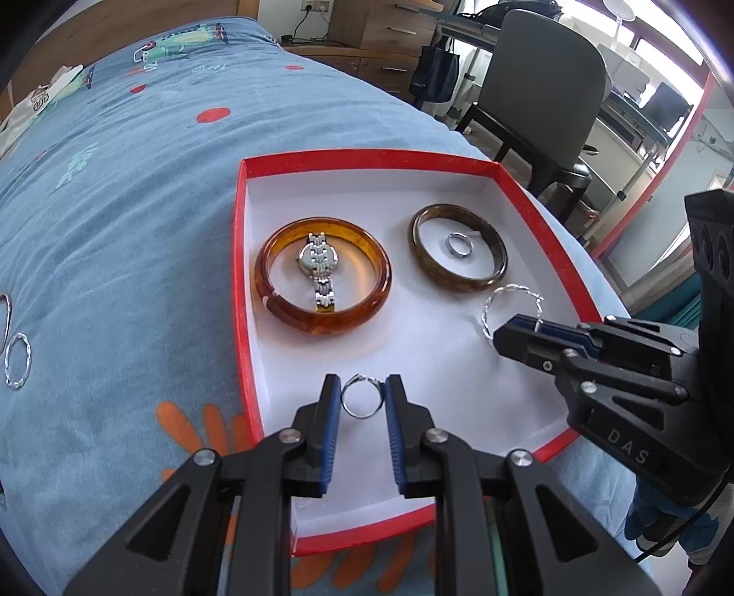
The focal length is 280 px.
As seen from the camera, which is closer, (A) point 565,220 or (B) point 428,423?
(B) point 428,423

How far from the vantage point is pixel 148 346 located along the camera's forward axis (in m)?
0.116

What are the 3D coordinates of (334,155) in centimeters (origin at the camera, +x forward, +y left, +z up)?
(16.6, 1.9, 10.2)

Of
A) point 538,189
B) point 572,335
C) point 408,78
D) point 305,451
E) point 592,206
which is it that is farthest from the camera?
point 408,78

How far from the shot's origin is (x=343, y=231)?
0.167 m

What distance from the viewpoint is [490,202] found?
0.214 meters

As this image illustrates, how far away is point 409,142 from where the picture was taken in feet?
0.835

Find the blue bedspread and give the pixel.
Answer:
(115, 206)

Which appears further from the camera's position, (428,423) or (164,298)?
(164,298)

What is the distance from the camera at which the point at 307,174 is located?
17.1 centimetres

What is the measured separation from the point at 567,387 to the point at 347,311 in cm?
10.9

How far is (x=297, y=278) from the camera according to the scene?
0.151 m

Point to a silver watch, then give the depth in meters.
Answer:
[318,271], 0.154 meters

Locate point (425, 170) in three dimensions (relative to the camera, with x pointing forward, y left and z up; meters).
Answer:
(0.193, -0.048, 0.106)

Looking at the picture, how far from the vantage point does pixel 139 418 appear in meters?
0.097

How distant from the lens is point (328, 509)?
10.2 cm

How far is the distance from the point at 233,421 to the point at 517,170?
1.837 m

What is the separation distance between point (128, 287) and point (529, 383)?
0.254 m

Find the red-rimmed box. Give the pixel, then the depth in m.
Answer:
(367, 156), 0.173 m

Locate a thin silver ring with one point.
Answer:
(363, 402)

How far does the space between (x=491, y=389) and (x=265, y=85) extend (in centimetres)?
49.0
